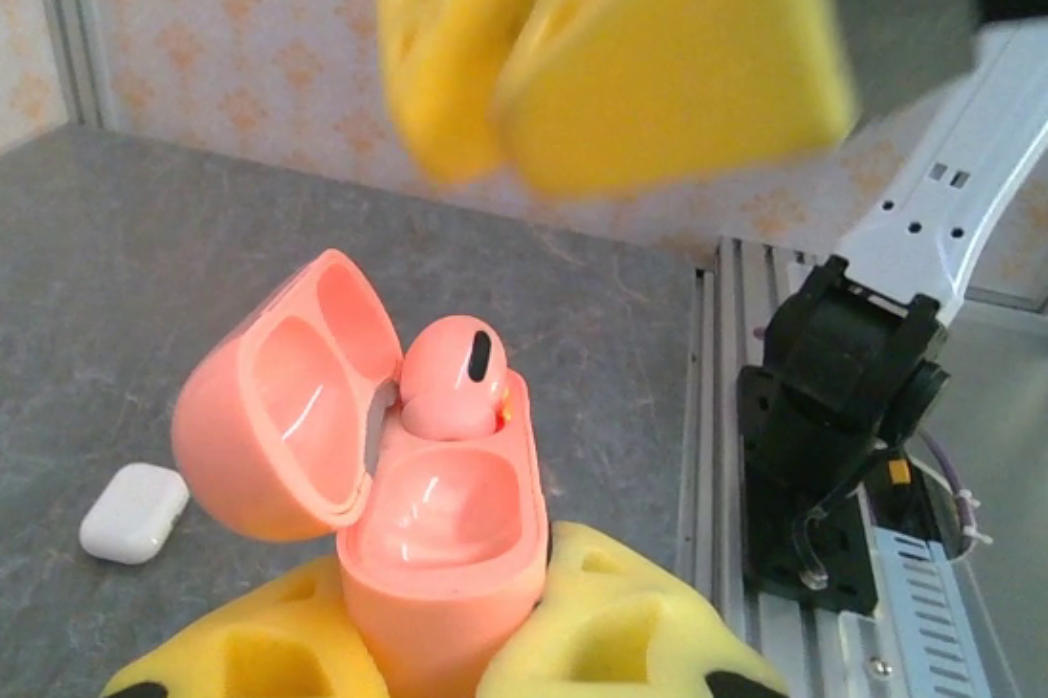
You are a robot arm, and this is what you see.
Operator: For the small white case @ (134, 513), is its width over 90 mm? Return JSON.
Robot: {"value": false}
